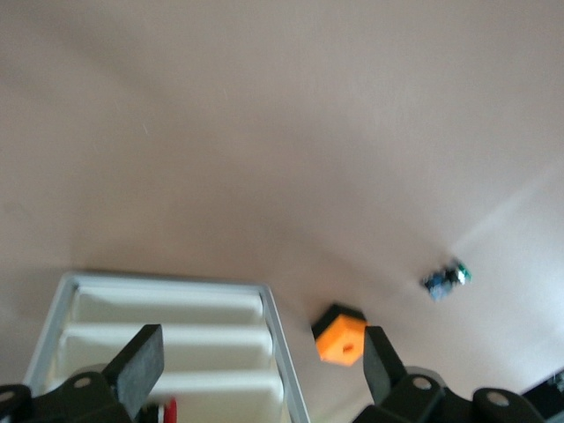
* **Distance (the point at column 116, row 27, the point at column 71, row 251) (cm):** 28.0
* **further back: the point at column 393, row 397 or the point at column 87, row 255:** point at column 87, row 255
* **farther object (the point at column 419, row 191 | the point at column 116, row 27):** point at column 419, row 191
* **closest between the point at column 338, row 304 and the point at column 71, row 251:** point at column 71, row 251
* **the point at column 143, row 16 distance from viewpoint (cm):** 31.5
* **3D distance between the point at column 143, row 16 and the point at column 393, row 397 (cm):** 36.1
